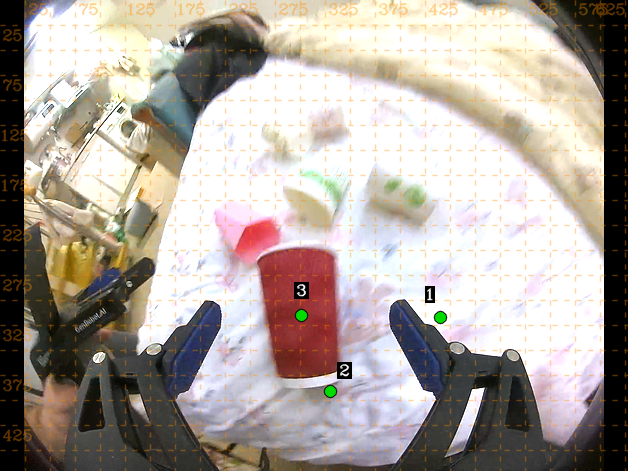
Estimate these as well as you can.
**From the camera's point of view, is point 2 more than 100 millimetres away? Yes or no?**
yes

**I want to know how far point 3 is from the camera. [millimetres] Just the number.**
181

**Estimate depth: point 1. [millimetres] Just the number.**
188

